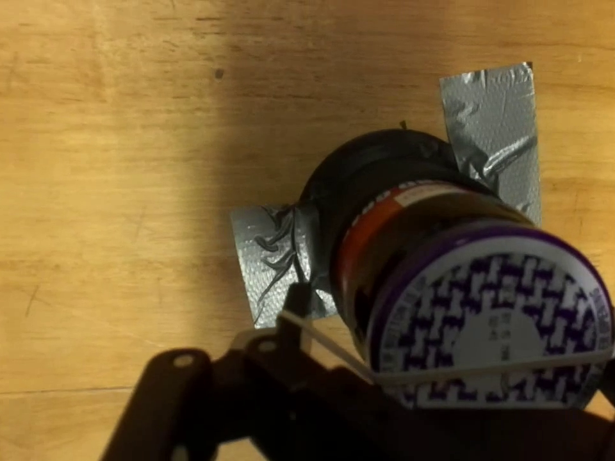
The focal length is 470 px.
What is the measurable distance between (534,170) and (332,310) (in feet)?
0.436

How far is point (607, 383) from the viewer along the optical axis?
4.93 inches

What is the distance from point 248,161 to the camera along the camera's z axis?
0.238 metres

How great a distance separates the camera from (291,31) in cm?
22.5

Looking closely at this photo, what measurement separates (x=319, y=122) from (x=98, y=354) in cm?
16.9

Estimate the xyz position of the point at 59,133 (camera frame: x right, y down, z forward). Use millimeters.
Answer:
(-116, -46, 233)

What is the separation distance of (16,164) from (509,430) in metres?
0.241

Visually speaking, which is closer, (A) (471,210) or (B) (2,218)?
(A) (471,210)

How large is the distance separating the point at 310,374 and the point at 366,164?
14.6 centimetres

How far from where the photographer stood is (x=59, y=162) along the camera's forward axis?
23.6cm

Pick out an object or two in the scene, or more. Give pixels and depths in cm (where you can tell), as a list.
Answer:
- pale rubber band [488, 370]
- purple-and-white patterned lid [501, 282]: 12.0 cm

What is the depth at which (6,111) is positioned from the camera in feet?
0.755

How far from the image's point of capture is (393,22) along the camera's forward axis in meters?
0.224

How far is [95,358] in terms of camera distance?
261mm

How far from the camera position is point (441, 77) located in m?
0.231

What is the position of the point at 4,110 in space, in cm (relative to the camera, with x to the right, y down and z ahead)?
(-13.8, -5.5, 23.0)

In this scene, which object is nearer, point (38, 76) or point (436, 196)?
point (436, 196)
